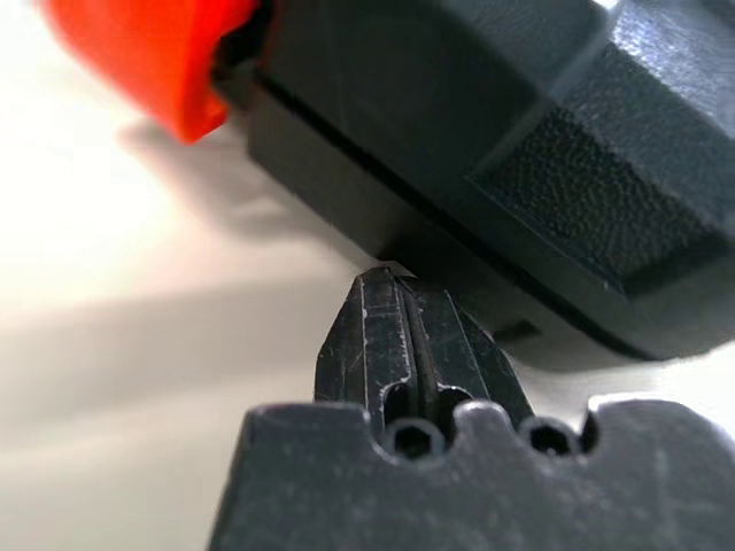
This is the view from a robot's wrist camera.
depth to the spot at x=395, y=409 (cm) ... 6
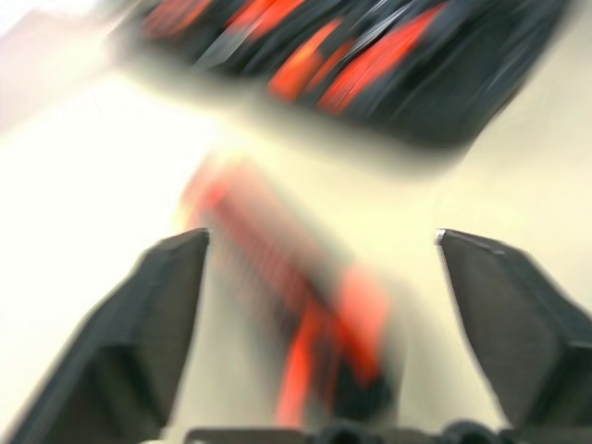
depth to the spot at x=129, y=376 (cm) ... 6
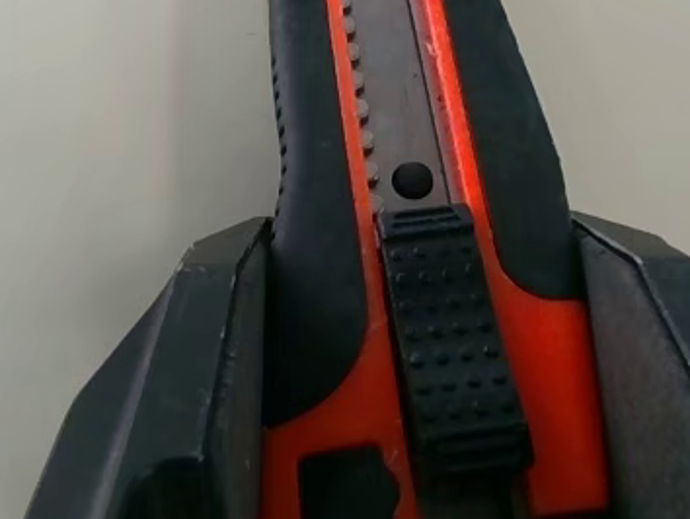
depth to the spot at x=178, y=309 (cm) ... 7
